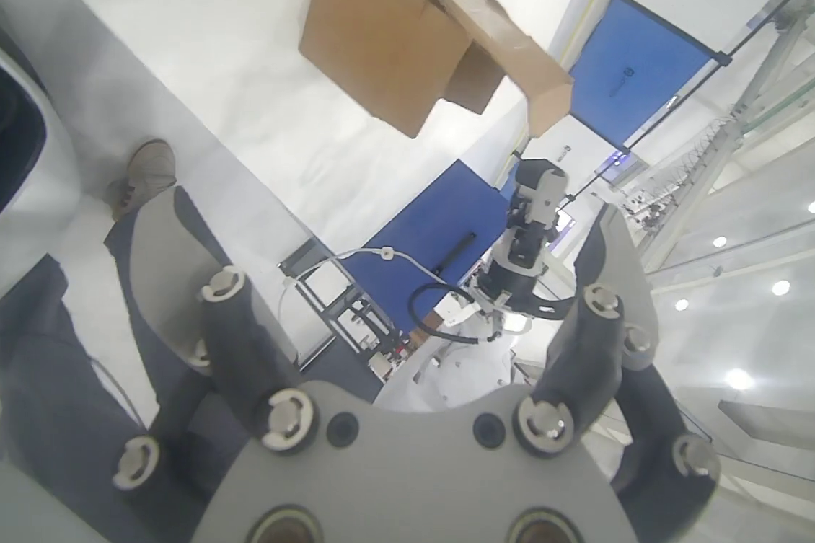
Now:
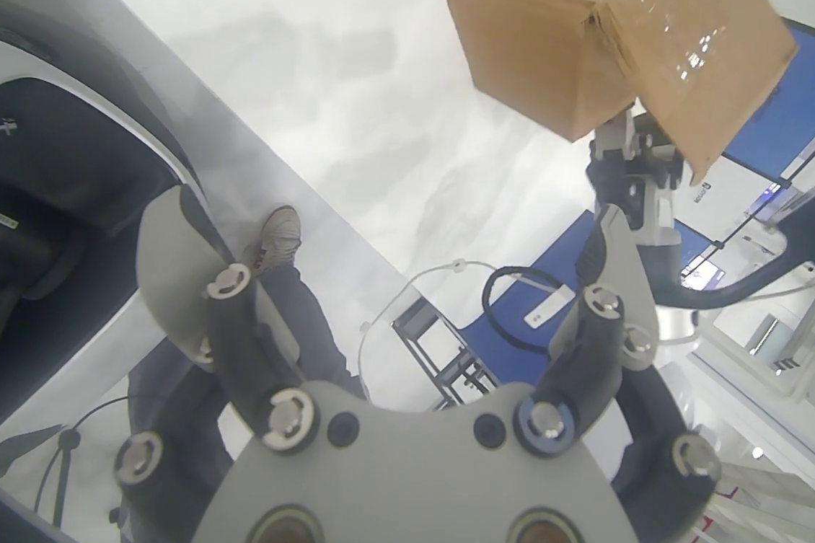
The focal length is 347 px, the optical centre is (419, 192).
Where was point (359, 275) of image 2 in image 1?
[245, 216]
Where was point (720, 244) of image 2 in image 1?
[573, 197]
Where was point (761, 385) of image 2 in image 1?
hidden
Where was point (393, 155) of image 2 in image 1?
[282, 100]
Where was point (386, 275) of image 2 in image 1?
[278, 216]
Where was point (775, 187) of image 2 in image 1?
[620, 154]
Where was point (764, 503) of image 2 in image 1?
hidden
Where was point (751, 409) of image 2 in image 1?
hidden
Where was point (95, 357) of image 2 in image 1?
out of view
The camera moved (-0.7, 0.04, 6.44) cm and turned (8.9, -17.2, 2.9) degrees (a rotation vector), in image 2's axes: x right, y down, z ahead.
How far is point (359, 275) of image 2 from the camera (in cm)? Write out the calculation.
Match in image 1: (245, 216)
Lens distortion: small
Without the rotation = (245, 216) rotated by (-8.9, 17.2, -2.9) degrees = (362, 272)
Parallax in x = 362 - 359 = 3 px, too small to triangulate
Depth ≈ 152.0 cm
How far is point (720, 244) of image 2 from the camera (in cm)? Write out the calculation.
Match in image 1: (573, 197)
Lens distortion: too large to triangulate
Depth ≈ 410.0 cm
